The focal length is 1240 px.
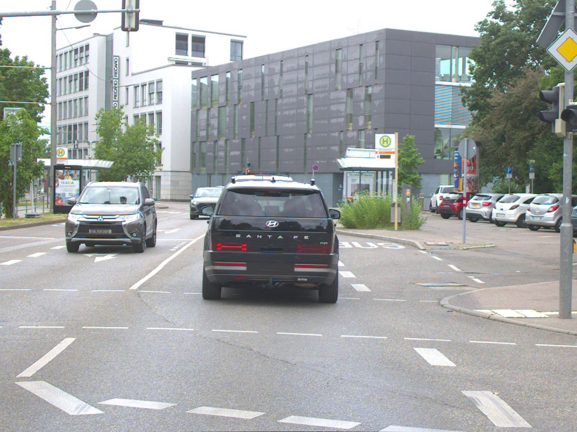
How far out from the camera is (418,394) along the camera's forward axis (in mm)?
9715

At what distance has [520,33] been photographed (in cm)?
6251

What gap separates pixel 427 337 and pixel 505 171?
64.7 metres

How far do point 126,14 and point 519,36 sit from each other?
35061 millimetres

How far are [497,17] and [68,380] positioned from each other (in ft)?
188

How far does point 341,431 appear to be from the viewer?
8161 mm

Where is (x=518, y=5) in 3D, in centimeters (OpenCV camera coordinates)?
(1211, -1103, 6497)

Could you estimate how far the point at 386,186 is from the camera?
53693 mm

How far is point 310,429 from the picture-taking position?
8233 mm

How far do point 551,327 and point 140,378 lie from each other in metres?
6.69

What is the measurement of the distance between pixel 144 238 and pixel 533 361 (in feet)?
57.7

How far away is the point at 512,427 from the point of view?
8.30 metres

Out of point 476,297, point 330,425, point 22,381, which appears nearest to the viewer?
point 330,425

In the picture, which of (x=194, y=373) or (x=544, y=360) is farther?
(x=544, y=360)

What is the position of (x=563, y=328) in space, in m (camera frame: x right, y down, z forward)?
(3.36, 1.37, 15.08)

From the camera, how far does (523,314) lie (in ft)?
53.9

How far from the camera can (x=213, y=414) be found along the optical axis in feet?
28.3

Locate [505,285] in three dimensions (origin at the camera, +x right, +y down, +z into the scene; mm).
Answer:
(3818, 1219, 21799)

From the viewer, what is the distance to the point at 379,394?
9.63m

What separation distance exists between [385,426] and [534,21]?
60.2 m

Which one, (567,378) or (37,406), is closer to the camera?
(37,406)

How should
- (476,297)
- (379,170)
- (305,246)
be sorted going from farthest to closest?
(379,170) > (476,297) > (305,246)
